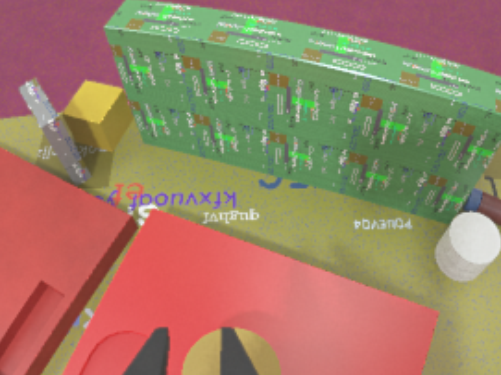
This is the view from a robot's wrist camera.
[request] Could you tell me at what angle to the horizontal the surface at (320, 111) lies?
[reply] ~90 degrees
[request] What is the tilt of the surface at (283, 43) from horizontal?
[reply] ~0 degrees
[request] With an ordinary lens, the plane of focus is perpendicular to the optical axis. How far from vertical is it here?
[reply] ~58 degrees
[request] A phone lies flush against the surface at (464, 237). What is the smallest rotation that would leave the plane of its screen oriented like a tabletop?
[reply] ~0 degrees
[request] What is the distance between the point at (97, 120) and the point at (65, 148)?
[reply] ~4 centimeters
